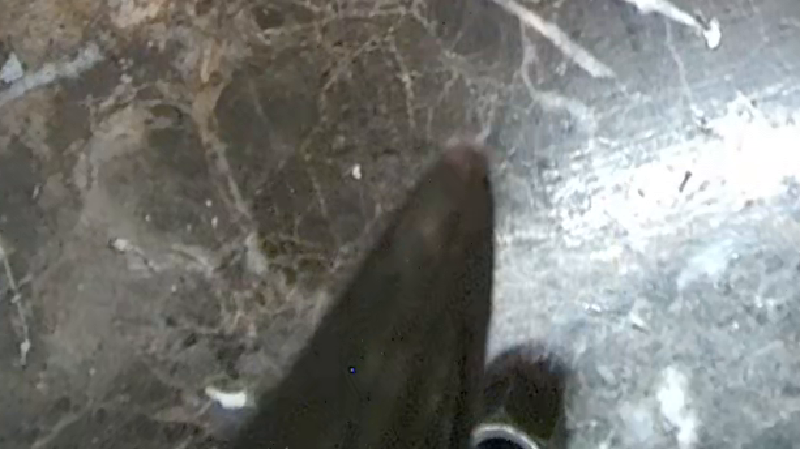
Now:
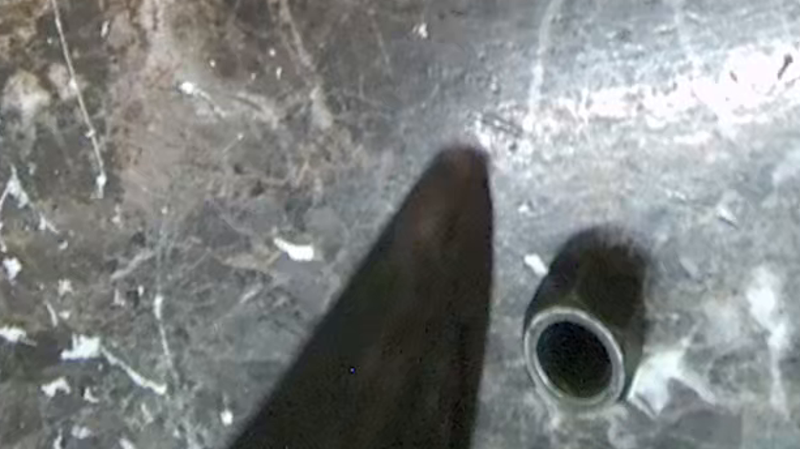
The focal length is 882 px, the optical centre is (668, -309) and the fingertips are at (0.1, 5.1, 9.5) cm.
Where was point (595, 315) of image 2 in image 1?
[521, 429]
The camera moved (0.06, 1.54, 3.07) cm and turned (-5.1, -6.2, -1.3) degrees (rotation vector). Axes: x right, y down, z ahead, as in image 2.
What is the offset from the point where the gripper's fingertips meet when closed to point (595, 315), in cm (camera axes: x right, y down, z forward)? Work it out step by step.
Match in image 1: (521, 429)
Lens distortion: small, but non-square pixels can throw off triangulation
Depth by eye ≈ 16.2 cm
Right of the camera ≈ -1.4 cm
Down from the camera ≈ 10.7 cm
Offset = (right, down, depth) - fingertips = (-1.4, 10.7, 16.2) - (0.1, 5.1, 9.5) = (-1.5, 5.6, 6.7) cm
Is that point where the fingertips would close? no
